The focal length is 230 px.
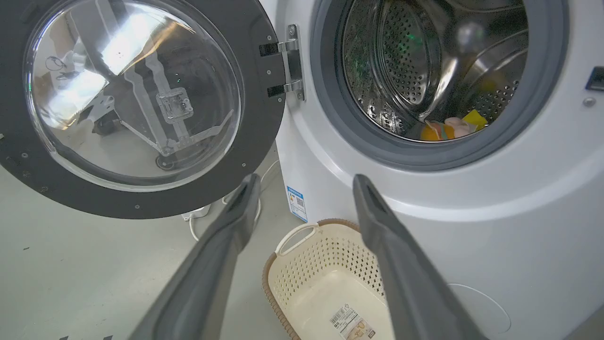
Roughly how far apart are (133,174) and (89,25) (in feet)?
0.692

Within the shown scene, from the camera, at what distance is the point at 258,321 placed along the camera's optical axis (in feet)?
1.698

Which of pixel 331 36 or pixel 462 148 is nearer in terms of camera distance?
pixel 462 148

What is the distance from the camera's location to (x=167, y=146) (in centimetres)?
36.8

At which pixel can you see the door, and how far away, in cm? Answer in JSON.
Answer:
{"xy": [136, 198], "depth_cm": 41.3}

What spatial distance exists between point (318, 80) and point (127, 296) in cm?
74.0

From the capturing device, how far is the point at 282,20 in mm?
430

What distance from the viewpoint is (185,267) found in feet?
0.217

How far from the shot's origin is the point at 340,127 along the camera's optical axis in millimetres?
460

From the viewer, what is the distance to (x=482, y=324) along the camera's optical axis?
1.295 ft

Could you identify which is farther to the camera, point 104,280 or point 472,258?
point 104,280

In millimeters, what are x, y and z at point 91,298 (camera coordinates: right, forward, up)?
(-581, 614, -360)

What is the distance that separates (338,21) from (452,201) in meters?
0.351

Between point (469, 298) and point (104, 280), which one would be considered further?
point (104, 280)

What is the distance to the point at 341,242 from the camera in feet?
1.814

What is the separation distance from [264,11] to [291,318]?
1.994ft

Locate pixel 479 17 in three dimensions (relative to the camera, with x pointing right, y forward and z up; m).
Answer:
(0.408, 0.504, 0.346)

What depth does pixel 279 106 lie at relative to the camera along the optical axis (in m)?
0.468
